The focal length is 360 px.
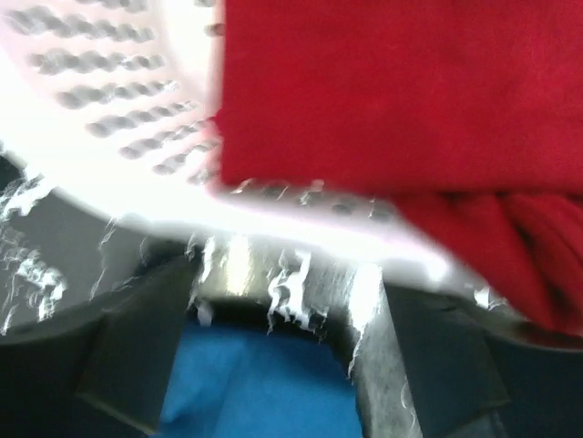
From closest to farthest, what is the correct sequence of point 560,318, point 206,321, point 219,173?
1. point 560,318
2. point 219,173
3. point 206,321

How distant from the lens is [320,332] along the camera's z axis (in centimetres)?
20.8

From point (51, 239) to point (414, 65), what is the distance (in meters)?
0.22

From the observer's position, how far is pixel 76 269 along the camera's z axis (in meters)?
0.21

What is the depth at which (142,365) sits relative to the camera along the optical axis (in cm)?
10.1

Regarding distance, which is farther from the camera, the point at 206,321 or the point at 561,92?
the point at 206,321

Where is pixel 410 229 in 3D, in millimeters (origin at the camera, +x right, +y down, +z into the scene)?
(33, 2, 100)

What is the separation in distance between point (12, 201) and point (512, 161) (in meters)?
0.25

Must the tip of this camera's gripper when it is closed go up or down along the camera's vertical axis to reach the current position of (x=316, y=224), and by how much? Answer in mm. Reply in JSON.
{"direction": "up", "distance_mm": 19}

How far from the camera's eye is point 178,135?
137mm

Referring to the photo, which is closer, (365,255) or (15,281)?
(365,255)

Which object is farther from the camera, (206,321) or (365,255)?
(206,321)

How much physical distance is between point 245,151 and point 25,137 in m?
0.06

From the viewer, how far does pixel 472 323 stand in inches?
3.22

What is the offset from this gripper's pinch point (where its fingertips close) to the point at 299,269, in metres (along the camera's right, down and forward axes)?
(0.005, 0.007, 0.046)

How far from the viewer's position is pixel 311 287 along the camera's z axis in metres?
0.20

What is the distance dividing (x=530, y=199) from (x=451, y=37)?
0.05 m

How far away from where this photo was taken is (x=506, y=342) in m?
0.07

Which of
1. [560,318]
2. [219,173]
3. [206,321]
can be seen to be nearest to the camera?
[560,318]

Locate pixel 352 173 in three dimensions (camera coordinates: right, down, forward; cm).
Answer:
(1.8, -1.4, 10.6)

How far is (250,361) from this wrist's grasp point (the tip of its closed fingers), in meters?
0.07

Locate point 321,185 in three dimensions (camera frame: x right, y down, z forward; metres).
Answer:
(0.008, -0.011, 0.107)

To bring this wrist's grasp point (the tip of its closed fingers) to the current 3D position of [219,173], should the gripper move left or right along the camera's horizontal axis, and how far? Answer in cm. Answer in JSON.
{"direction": "left", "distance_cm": 2.0}

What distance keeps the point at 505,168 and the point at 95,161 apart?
11.8cm

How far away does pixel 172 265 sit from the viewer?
0.13 metres

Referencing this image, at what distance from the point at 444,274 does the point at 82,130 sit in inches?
4.49

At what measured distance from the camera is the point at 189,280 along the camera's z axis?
0.476 ft
